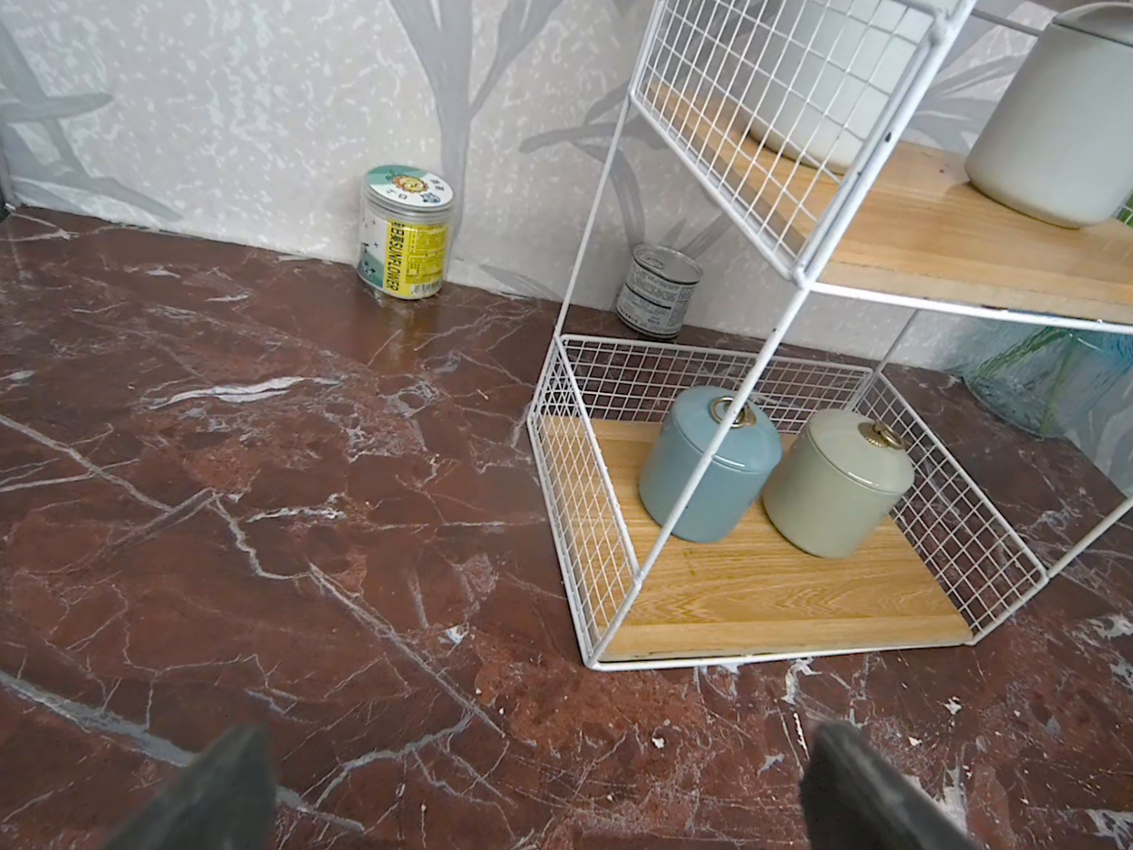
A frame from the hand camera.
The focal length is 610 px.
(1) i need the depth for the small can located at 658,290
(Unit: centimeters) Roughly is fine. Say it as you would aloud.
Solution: Sixty-one centimetres.
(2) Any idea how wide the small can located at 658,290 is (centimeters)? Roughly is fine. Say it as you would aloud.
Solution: Seven centimetres.
